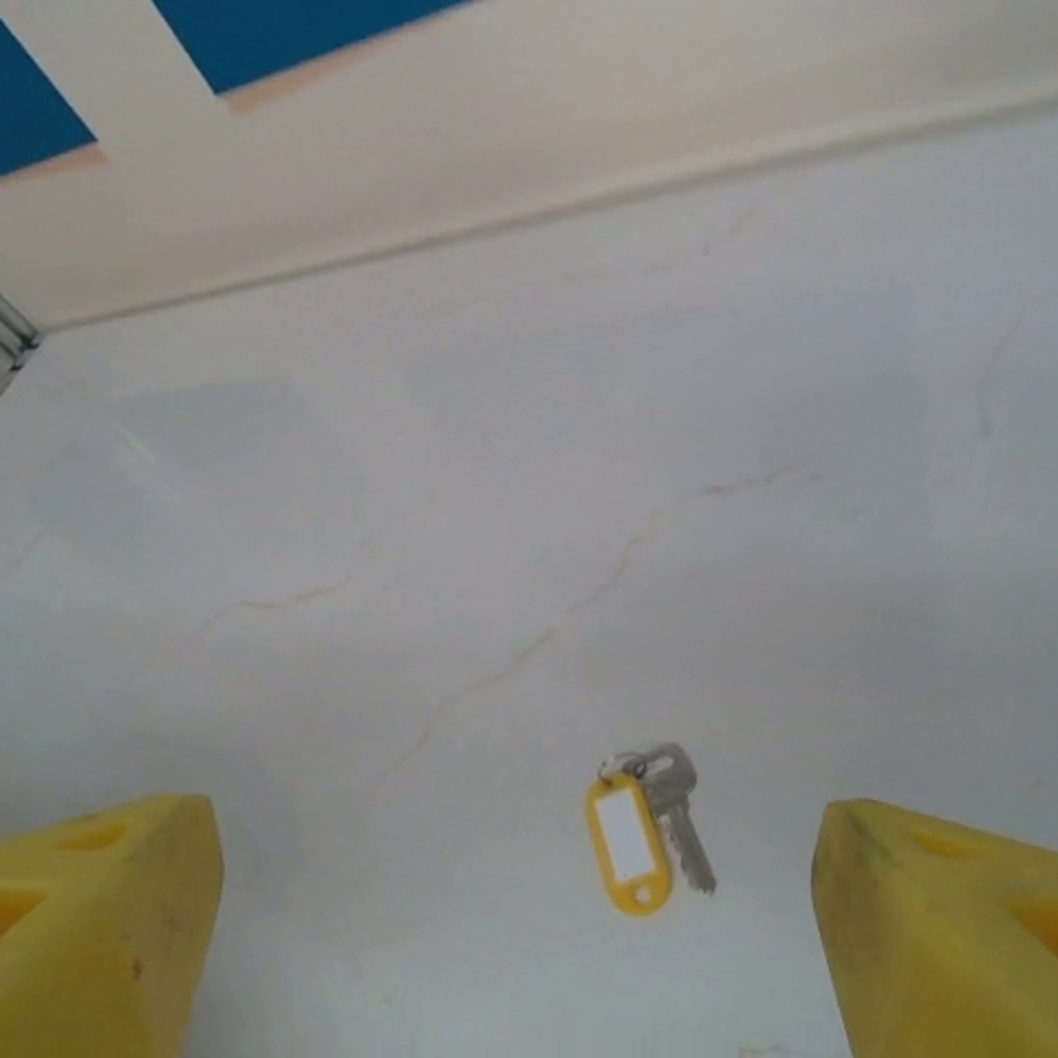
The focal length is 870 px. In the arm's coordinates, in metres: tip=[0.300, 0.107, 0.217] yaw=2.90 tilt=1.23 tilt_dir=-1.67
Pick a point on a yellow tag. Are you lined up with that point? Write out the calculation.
Yellow tag: at (642, 829)
Going straight down, the gripper lands: below the image
Gap right in the image ≈ -0.035 m
Gap up in the image ≈ 0.082 m
Image right, in the arm's axes = (cos(yaw), sin(yaw)) = (cos(2.90), sin(2.90)) = (-0.971, 0.239)
Image up, in the arm's axes = (-sin(yaw), cos(yaw)) = (-0.239, -0.971)
Move = gap right × image right + gap up × image up = -0.035 × (-0.971, 0.239) + 0.082 × (-0.239, -0.971) = (0.014, -0.088) m
New position = tip + move = (0.300, 0.107) + (0.014, -0.088) = (0.314, 0.019) m
Distance to move = √(0.014² + (-0.088)²) = 0.089 m
Lined up (within 0.02 m)? 0.089 ≥ 0.02, so no
